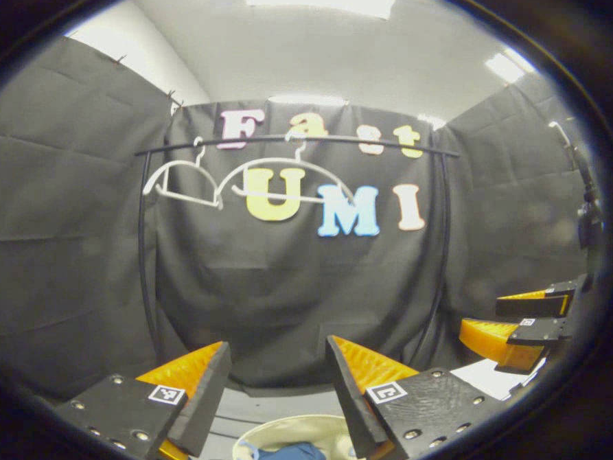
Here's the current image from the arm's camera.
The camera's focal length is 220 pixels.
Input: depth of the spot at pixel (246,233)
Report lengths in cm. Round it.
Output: ~104 centimetres
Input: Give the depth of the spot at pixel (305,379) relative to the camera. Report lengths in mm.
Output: ~947 millimetres
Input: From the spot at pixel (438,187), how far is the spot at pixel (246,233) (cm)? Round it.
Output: ~117 centimetres
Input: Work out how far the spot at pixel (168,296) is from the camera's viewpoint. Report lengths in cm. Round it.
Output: ~93 centimetres
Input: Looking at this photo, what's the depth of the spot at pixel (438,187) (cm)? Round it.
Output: ~115 centimetres
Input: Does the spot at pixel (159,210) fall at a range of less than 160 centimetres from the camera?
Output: Yep
